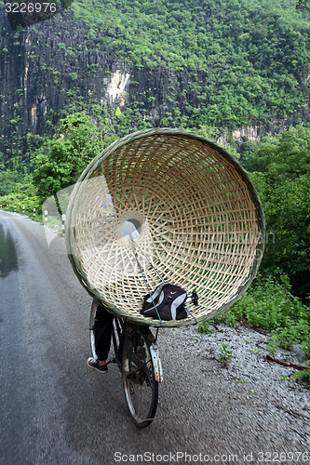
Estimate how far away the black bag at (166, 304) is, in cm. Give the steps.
Edges: (140, 310), (186, 310)
Actual size ≈ 30.6 cm
Size in pixels = 186 - 140 = 46 px
Focal length ≈ 310 px
Depth = focal length × actual size / size in pixels = 310 × 30.6 / 46 = 206.2 cm
